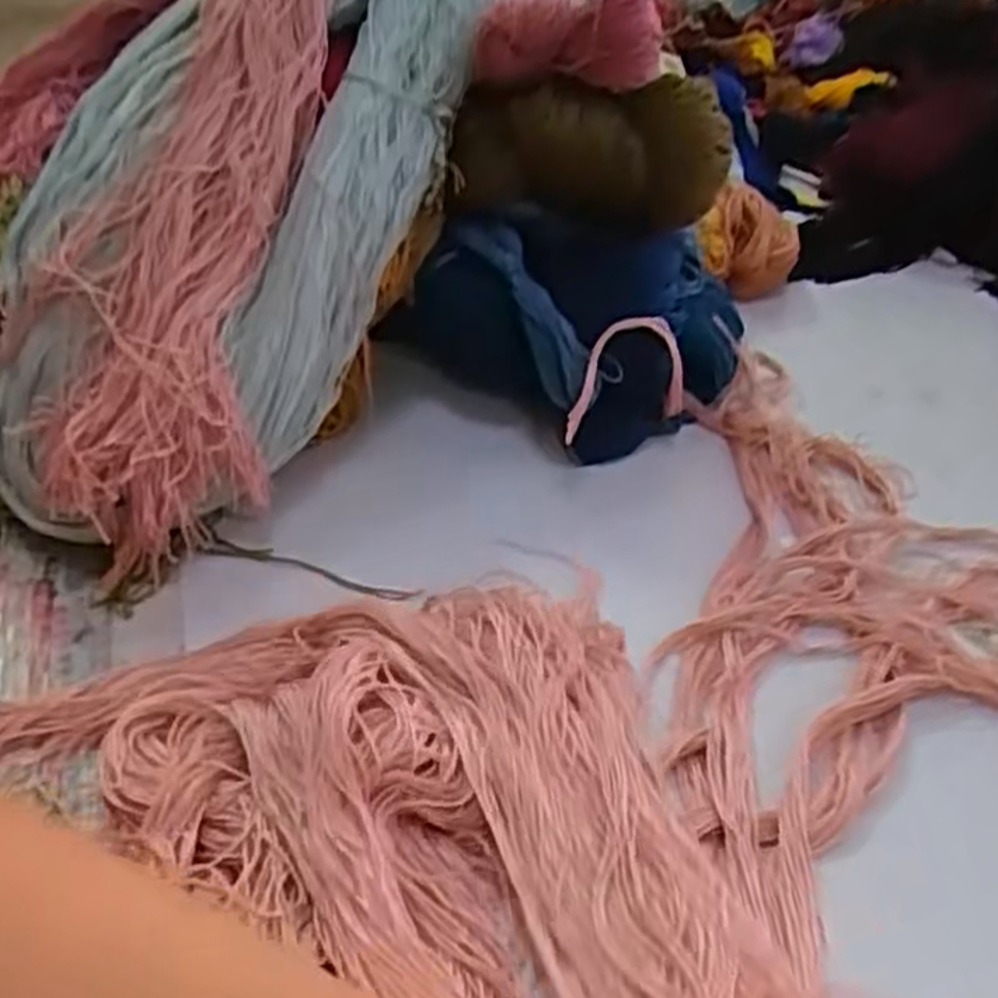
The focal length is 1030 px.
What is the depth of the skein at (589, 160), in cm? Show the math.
Edges: (449, 152), (732, 152)
Physical size ≈ 14.4 cm
Size in the image = 732 - 449 = 283 px
Depth = focal length * physical size / size in the image = 1030 * 14.4 / 283 = 52.4 cm
